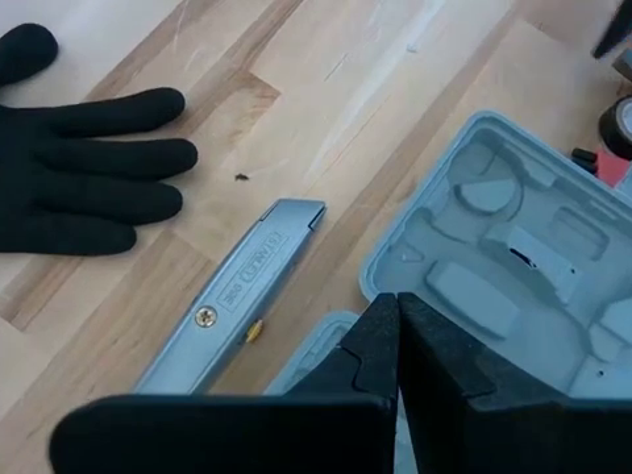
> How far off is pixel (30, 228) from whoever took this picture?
218 millimetres
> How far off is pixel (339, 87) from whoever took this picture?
254 millimetres
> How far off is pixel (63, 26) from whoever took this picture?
264 millimetres
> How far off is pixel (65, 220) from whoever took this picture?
219 millimetres
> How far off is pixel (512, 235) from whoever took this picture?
211 millimetres
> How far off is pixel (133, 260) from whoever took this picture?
226 millimetres
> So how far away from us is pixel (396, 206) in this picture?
234 millimetres
